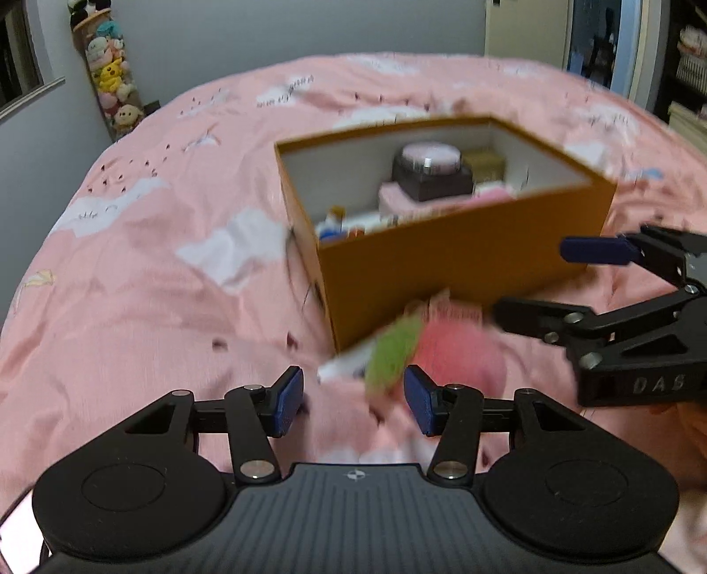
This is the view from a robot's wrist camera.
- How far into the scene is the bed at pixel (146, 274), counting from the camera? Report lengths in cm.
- I'd say 25.7 cm.
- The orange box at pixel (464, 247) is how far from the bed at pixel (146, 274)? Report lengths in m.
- Around 0.269 m, point to point.
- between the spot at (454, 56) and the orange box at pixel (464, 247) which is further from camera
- The spot at (454, 56) is further away.
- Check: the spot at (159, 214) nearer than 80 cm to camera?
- yes
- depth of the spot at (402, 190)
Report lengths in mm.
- Roughly 369 mm.
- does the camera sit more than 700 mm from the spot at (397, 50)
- yes
